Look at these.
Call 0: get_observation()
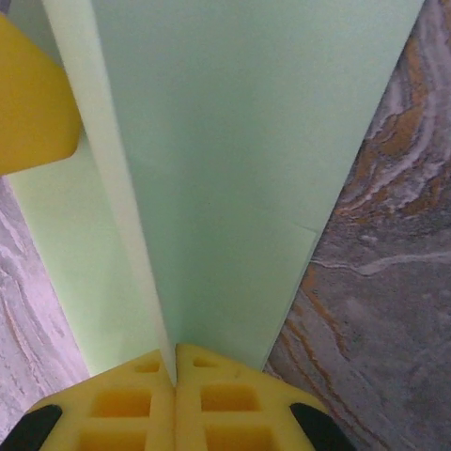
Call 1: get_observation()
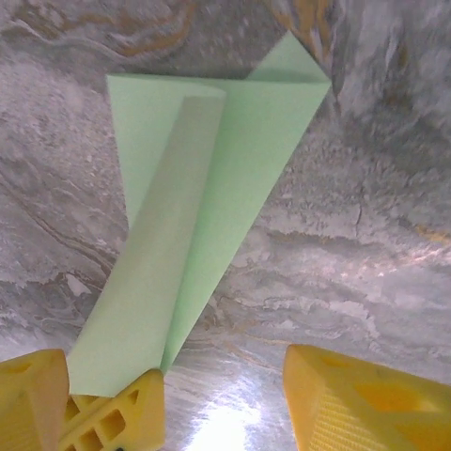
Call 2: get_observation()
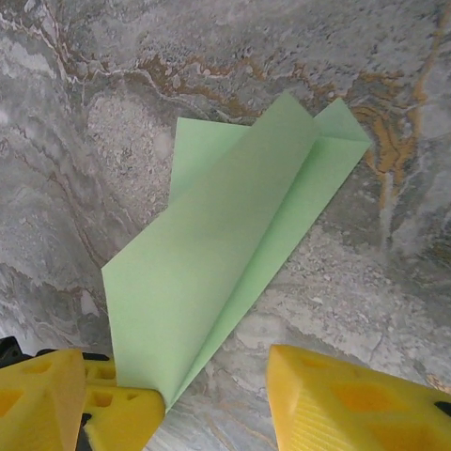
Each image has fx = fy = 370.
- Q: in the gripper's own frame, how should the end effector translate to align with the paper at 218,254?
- Right: 1.6 cm; up: 0.6 cm
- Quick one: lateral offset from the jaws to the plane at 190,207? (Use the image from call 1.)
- Right: 0.6 cm
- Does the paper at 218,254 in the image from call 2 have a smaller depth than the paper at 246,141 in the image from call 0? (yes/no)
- No
